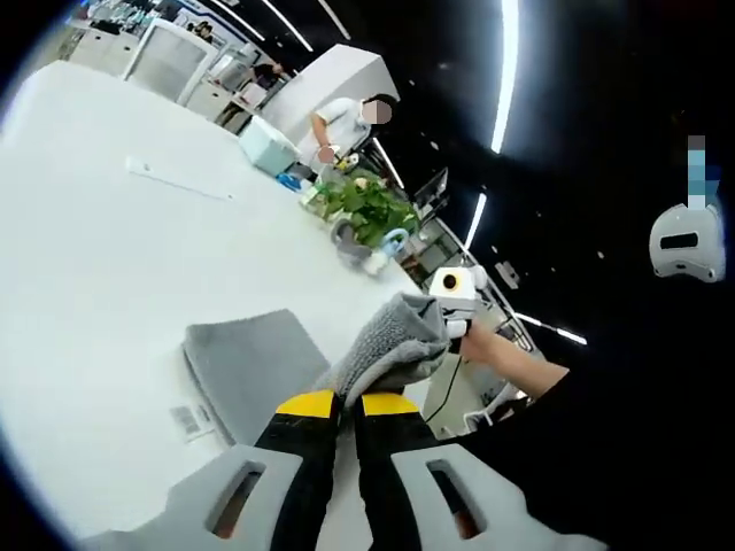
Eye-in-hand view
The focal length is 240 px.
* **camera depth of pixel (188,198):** 0.316 m
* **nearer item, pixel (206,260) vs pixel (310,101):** pixel (206,260)
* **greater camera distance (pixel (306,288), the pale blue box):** the pale blue box
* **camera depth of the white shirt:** 1.346 m
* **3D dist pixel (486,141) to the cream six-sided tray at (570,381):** not in the image
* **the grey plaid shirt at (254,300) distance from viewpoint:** not in this picture
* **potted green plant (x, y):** (371,207)
